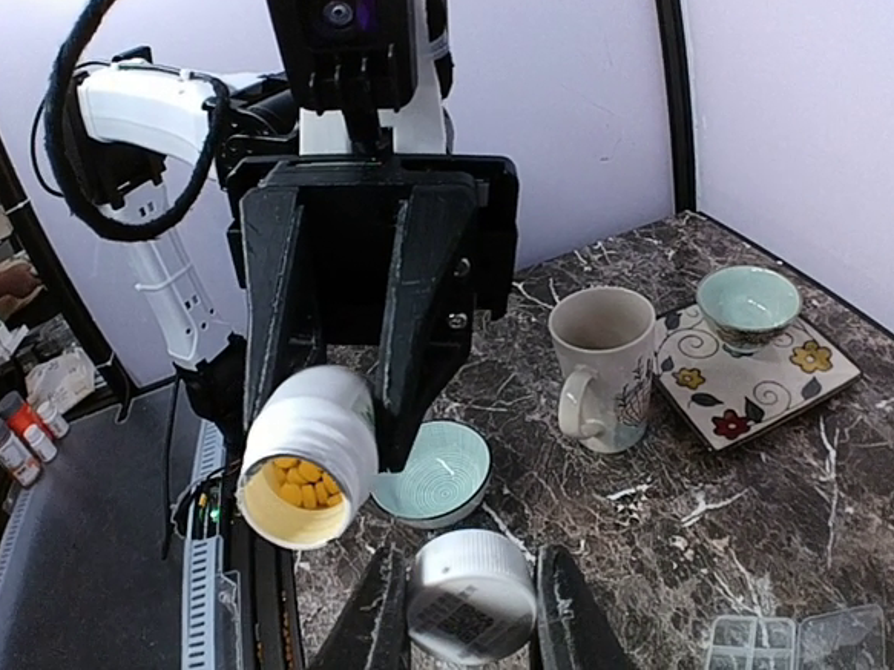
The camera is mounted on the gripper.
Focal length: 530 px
(1) If I want the fingers aimed exactly at the bottle seen at (308, 456), how do I shift them without going forward, in cm? No need to be exact.
Solution: left by 3, up by 2
